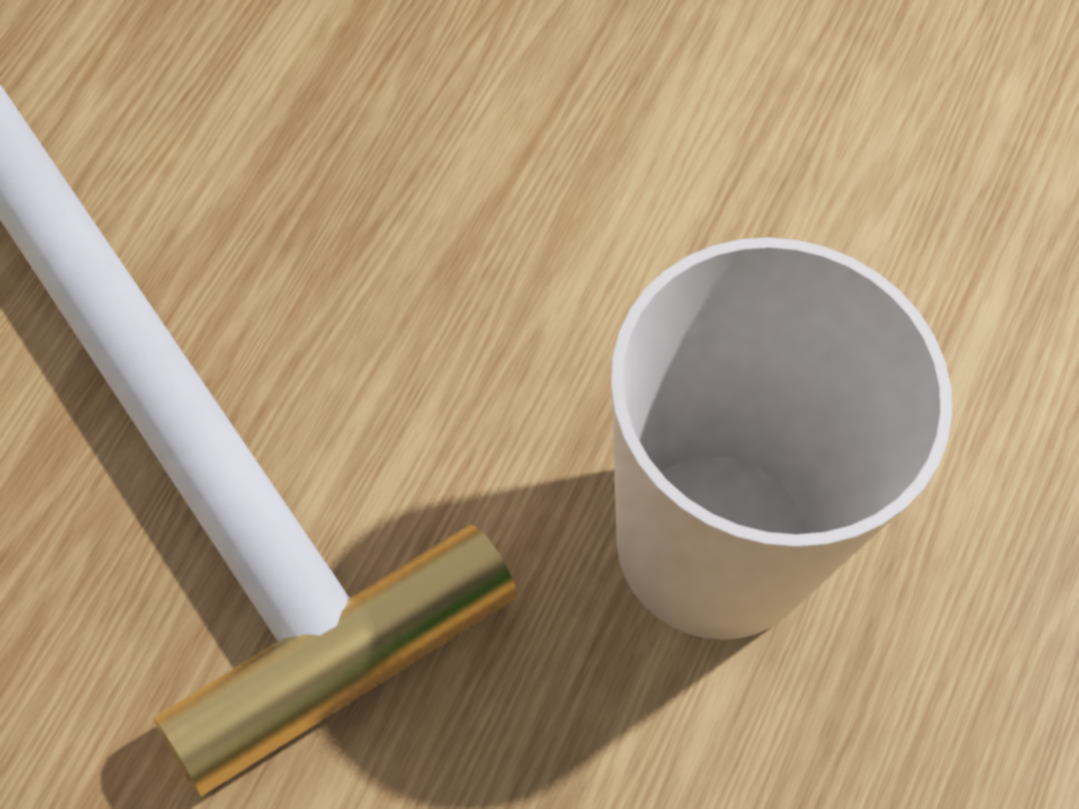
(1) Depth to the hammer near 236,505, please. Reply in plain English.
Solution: Somewhere near 57.4 centimeters.
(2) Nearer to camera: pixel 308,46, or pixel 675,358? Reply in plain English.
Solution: I'd say pixel 675,358.
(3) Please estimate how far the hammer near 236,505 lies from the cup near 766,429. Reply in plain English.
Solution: Approximately 16.5 centimeters.
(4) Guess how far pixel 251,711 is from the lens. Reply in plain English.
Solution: Maybe 54.6 centimeters.
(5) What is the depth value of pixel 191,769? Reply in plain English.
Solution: Close to 54.0 centimeters.
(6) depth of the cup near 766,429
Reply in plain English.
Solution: The camera is 59.7 centimeters from the cup near 766,429.
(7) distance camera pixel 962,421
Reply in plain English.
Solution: Depth: 63.2 centimeters.
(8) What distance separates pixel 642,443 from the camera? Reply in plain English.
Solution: Roughly 58.0 centimeters from the viewpoint.
